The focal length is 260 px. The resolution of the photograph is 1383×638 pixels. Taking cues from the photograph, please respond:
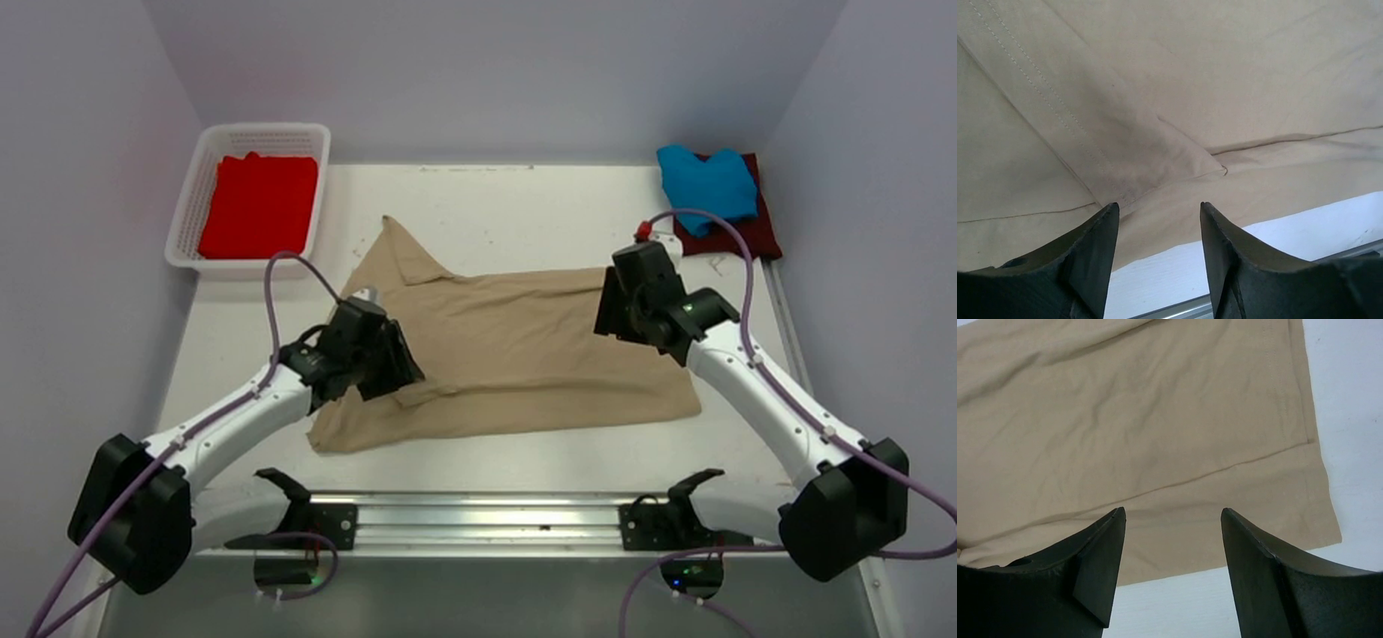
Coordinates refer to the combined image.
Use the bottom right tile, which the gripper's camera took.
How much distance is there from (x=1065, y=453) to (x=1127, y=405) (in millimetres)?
86

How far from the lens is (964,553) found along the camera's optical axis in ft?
1.043

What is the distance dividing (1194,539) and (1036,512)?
18.4cm

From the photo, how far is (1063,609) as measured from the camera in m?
0.069

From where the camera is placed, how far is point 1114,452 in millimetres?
280

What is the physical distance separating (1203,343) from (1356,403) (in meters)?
0.162

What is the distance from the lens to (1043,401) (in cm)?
27.4

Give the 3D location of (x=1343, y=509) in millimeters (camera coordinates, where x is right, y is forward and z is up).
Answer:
(179, 276, -28)

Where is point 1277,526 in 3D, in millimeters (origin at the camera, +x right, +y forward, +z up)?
(112, 284, -47)

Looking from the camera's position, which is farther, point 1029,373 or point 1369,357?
point 1029,373

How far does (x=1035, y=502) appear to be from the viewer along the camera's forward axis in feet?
0.977

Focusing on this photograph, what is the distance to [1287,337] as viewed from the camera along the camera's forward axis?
9.67 inches

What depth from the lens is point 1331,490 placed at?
27.2cm

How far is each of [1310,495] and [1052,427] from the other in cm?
28.3

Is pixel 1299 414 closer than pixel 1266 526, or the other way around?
pixel 1299 414

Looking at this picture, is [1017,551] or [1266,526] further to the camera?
[1017,551]

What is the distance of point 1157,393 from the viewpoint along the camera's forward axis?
0.265 m

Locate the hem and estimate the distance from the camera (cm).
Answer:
[1296, 386], 25.4 cm
